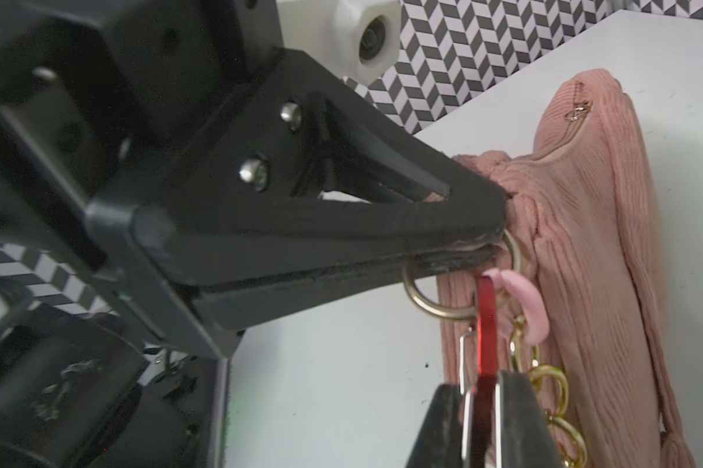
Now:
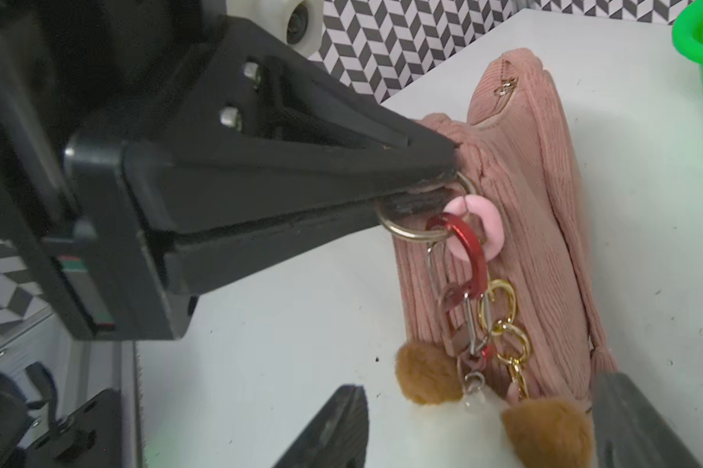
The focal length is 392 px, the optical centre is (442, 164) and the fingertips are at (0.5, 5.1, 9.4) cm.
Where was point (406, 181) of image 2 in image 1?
[439, 241]
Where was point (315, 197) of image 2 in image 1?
[335, 256]
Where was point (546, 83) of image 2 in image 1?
[625, 110]
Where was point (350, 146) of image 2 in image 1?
[385, 196]
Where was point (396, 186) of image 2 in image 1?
[428, 246]
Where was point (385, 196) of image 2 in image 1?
[415, 255]
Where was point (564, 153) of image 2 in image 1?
[642, 190]
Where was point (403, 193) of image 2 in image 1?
[438, 252]
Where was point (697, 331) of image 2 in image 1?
out of view
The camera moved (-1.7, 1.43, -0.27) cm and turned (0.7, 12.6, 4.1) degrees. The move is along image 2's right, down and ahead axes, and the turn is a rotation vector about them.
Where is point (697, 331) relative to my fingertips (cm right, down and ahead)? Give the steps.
Same point in image 1: out of view, so can't triangulate
Estimated depth ≈ 24.3 cm
Right of the camera ≈ 15.8 cm
Down from the camera ≈ 9.6 cm
Offset = (right, down, depth) - fingertips = (15.8, 9.6, 24.3) - (0.5, 5.1, 9.4) = (15.3, 4.5, 14.9) cm
Between the fingers? no
